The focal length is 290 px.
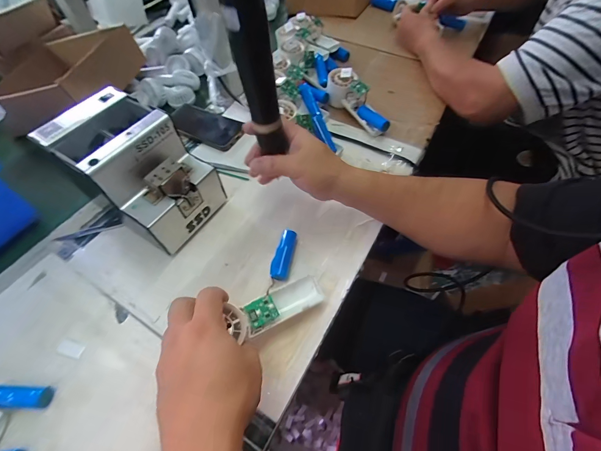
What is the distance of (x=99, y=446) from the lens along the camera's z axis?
0.988 feet

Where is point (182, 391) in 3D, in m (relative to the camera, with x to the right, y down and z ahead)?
(-0.089, 0.126, 0.218)

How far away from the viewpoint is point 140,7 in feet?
2.737

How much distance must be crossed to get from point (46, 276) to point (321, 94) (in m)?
0.544

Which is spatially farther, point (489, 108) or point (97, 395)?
point (489, 108)

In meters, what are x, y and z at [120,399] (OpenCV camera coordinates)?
(-0.203, 0.196, 0.325)

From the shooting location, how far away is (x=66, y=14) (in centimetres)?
69.8

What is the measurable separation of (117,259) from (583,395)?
0.520 meters

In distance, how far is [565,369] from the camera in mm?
218

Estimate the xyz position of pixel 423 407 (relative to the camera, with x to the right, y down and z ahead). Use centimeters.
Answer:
(13.9, 20.5, 32.5)

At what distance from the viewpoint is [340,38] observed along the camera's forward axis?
718 mm

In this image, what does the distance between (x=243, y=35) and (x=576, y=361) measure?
1.236 feet

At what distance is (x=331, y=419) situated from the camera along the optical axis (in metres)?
0.886

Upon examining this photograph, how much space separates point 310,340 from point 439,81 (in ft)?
1.776

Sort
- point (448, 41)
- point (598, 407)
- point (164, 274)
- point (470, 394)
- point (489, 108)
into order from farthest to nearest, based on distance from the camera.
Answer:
1. point (448, 41)
2. point (489, 108)
3. point (164, 274)
4. point (470, 394)
5. point (598, 407)

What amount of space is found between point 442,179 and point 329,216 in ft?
0.536

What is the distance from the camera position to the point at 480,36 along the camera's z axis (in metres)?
0.714

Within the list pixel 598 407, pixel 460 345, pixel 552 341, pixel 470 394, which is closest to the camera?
pixel 598 407

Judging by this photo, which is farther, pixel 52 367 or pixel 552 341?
pixel 52 367

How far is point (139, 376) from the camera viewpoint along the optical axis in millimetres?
338

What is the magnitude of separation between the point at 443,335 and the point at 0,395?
665 millimetres

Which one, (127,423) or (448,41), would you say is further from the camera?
(448,41)

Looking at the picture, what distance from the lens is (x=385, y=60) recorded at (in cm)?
67.4
